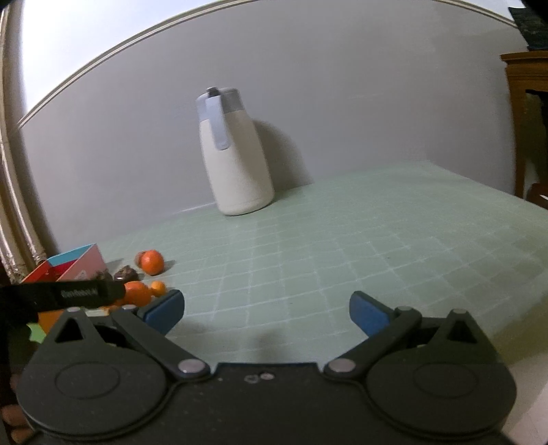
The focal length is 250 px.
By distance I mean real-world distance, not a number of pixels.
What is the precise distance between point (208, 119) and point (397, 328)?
441 millimetres

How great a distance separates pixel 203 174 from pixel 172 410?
629 millimetres

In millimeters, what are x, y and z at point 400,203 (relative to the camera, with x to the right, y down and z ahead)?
(215, -47, 371)

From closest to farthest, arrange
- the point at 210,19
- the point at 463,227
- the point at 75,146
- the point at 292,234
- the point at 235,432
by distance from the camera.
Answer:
the point at 235,432 < the point at 463,227 < the point at 292,234 < the point at 210,19 < the point at 75,146

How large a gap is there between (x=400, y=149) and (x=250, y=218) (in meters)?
0.436

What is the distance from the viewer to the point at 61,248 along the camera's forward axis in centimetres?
72.5

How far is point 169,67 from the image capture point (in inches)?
20.52

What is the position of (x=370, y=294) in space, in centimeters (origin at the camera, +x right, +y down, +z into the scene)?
(9.1, 5.5, 20.8)

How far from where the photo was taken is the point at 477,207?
282 mm

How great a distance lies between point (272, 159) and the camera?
1.989 feet

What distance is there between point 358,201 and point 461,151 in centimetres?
47.4

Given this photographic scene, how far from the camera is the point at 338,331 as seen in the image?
0.588ft

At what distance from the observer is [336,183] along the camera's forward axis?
0.562m

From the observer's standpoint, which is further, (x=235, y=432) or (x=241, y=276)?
(x=241, y=276)

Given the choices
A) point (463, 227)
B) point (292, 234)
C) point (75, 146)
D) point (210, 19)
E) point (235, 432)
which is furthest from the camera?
point (75, 146)

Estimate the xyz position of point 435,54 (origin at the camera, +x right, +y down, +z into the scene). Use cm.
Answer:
(47.6, -50.5, 47.0)

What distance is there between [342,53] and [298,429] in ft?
2.268

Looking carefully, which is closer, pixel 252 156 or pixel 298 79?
pixel 252 156

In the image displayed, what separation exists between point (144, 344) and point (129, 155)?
0.686 metres

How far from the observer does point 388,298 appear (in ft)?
0.637

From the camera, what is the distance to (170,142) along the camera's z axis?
1.952 feet

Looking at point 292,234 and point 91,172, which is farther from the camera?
point 91,172

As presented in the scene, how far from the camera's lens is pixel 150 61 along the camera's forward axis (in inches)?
20.19
